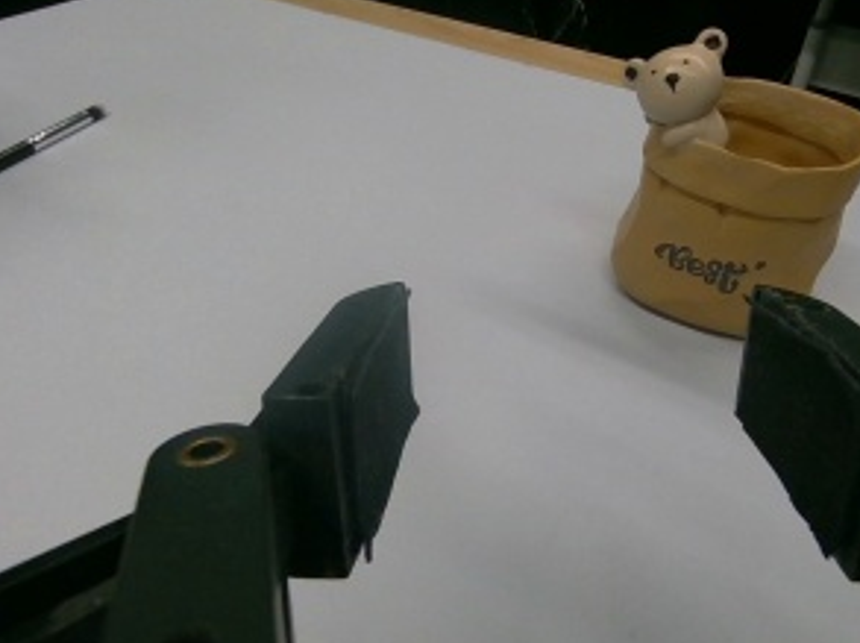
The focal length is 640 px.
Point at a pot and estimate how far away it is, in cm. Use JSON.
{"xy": [741, 224], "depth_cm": 21.6}
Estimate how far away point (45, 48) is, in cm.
46.4
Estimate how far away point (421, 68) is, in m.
0.452
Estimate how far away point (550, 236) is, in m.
0.303
